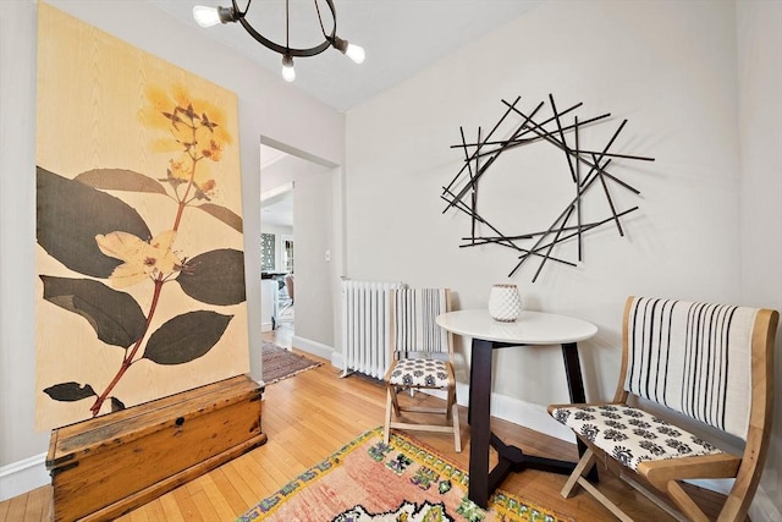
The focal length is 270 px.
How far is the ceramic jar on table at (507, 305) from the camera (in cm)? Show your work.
Opposite edges: (505, 283), (505, 322)
Real size ≈ 20.8 cm
Size in pixels = 322 − 283 = 39 px
Distance from the camera = focal length × real size / size in pixels = 270 × 20.8 / 39 = 144.0 cm
